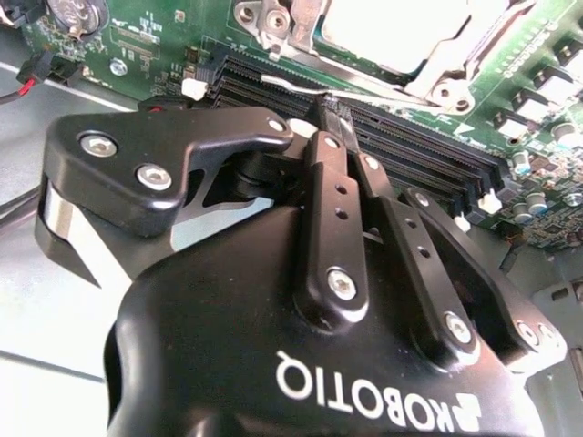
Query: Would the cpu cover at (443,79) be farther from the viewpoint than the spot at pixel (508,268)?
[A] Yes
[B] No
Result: [B] No
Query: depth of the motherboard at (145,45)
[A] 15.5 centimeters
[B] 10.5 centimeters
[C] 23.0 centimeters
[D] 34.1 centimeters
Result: [A] 15.5 centimeters
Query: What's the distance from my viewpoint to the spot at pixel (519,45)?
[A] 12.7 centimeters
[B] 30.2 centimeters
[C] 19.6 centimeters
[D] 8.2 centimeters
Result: [A] 12.7 centimeters
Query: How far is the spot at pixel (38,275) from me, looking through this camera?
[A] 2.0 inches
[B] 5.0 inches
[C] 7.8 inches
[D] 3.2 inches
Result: [B] 5.0 inches
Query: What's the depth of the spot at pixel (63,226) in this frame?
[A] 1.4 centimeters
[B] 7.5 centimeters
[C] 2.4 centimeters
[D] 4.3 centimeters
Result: [B] 7.5 centimeters
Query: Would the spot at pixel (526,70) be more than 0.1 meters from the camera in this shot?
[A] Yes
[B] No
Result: [A] Yes
